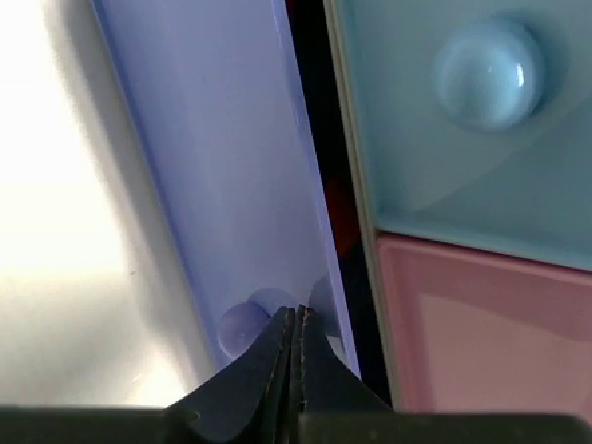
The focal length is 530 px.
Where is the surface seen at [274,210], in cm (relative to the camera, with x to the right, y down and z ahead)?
(-0.6, -0.3, 13.9)

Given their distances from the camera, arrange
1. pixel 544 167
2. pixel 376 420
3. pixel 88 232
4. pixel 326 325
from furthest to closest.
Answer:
pixel 88 232
pixel 326 325
pixel 544 167
pixel 376 420

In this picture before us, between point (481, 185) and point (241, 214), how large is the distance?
0.229 feet

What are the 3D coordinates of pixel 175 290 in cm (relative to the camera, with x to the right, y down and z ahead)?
(-4.3, 2.5, 18.9)

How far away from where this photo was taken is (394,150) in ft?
0.381

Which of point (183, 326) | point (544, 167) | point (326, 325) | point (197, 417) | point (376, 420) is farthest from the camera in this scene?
point (183, 326)

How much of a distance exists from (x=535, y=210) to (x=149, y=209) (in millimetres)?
124

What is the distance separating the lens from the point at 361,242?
0.140m

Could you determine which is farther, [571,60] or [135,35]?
[135,35]

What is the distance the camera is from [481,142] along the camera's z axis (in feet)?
0.331

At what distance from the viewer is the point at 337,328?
0.137 m

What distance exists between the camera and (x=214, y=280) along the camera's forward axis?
174mm

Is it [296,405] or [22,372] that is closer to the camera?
[296,405]

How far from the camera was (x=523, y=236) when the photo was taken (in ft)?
0.338

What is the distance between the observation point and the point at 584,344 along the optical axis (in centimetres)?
10.4

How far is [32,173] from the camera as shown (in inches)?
5.99

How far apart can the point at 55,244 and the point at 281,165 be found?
7.7cm

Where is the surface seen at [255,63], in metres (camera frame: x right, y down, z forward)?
(-0.009, -0.036, 0.122)

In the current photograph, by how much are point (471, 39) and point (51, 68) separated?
4.67 inches

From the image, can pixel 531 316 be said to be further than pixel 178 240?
No

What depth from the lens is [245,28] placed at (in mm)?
120

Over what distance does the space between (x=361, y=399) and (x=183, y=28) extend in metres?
0.100

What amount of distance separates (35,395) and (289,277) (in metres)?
0.088
